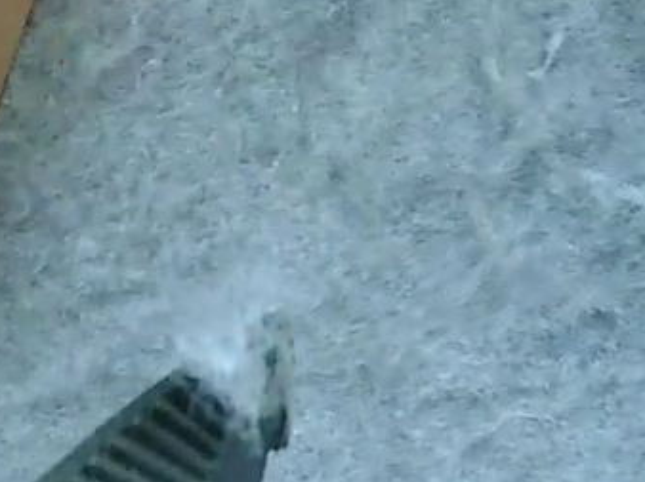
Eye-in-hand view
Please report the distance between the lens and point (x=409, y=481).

232 mm

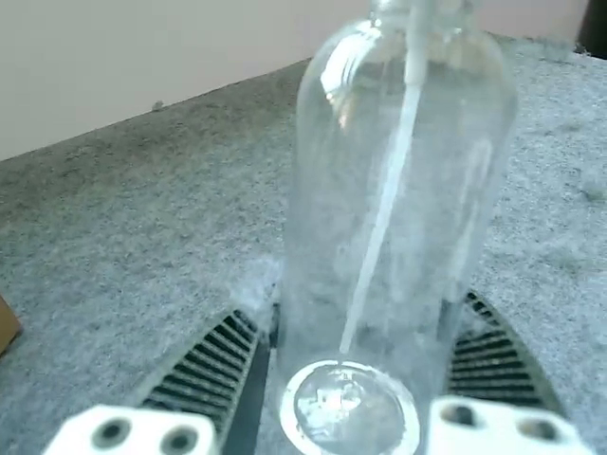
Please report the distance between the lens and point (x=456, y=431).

71 mm

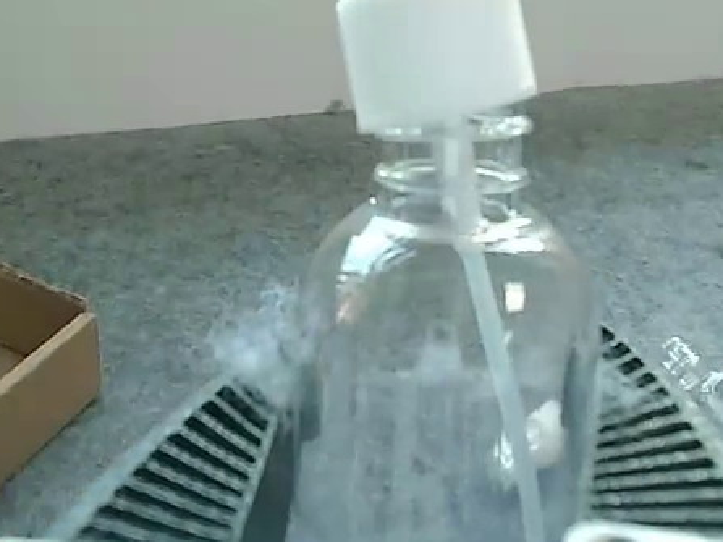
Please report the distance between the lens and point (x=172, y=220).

399 mm

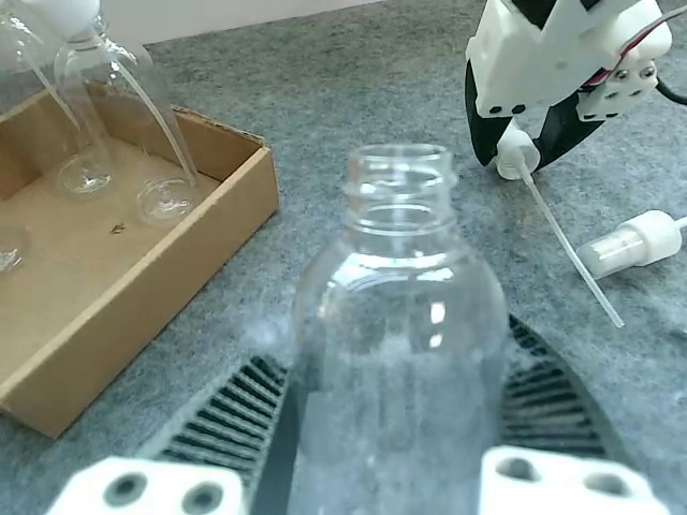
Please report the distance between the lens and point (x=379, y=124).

311 mm

